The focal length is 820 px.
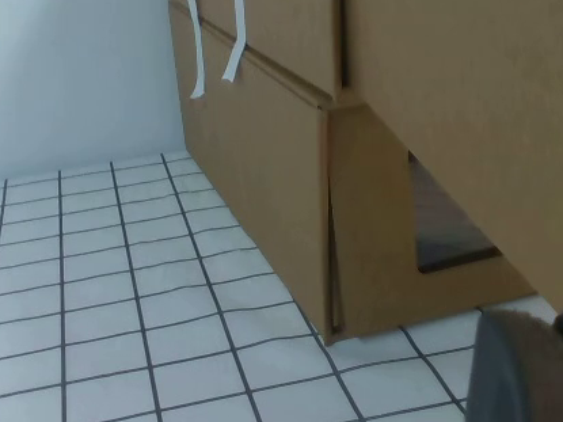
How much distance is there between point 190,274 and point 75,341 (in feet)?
0.31

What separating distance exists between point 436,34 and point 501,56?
4.2 centimetres

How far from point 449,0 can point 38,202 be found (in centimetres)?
47.5

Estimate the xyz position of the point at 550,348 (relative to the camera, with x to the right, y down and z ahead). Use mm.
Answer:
(33, 17, 106)

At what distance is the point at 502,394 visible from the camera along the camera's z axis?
0.10 meters

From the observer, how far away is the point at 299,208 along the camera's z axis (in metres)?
0.46

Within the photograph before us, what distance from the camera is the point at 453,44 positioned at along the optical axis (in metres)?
0.29

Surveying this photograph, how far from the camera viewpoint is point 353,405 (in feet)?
1.37

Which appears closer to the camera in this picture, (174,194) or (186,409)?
(186,409)

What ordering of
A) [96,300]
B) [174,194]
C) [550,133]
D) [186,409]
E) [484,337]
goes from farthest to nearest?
[174,194] → [96,300] → [186,409] → [550,133] → [484,337]

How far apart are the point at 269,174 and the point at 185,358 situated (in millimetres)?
125

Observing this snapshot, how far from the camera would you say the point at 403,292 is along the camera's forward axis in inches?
18.09

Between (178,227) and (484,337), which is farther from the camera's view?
(178,227)

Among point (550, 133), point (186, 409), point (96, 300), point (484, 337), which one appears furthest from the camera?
point (96, 300)

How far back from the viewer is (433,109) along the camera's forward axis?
0.31m

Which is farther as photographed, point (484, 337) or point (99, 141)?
point (99, 141)

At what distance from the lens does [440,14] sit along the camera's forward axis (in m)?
0.29

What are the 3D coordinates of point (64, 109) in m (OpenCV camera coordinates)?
(-0.193, -0.091, 0.721)

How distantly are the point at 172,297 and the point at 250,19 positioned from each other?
180 millimetres

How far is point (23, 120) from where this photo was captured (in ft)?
2.34

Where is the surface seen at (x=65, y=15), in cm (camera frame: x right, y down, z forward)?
(-18.3, -16.7, 68.8)

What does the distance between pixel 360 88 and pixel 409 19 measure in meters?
0.07

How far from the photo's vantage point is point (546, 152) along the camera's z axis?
0.820ft
